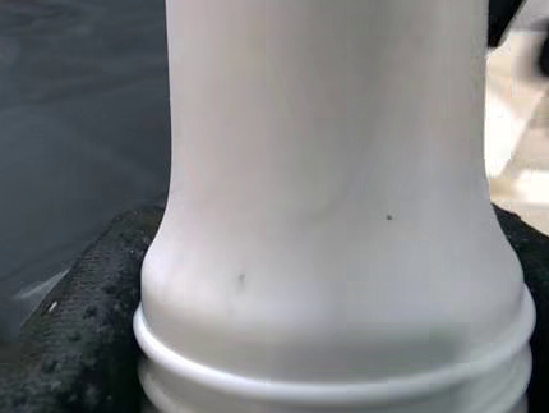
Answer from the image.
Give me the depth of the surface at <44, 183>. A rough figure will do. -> 35 centimeters
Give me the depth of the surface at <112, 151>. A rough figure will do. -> 38 centimeters
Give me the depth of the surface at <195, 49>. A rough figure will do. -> 6 centimeters
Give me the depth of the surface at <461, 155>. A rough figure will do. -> 6 centimeters
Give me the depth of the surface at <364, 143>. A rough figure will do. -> 6 centimeters
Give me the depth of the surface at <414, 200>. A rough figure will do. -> 6 centimeters
